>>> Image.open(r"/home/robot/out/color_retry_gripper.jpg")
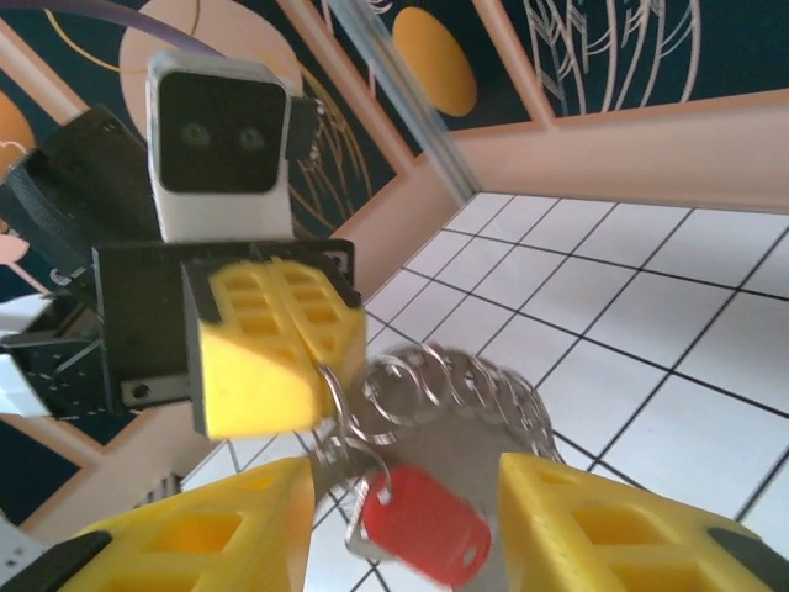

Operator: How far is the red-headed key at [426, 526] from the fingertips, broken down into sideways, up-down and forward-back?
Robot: Right by 6 millimeters, down by 34 millimeters, forward by 17 millimeters
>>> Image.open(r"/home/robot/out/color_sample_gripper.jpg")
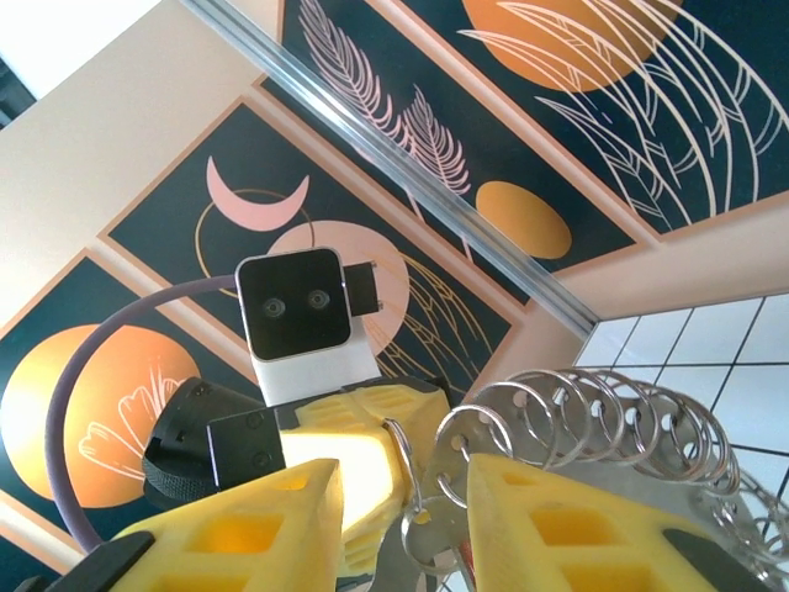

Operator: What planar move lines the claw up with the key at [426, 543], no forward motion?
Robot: Right by 5 millimeters, down by 30 millimeters
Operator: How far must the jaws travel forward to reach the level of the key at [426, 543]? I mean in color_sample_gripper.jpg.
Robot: 9 millimeters
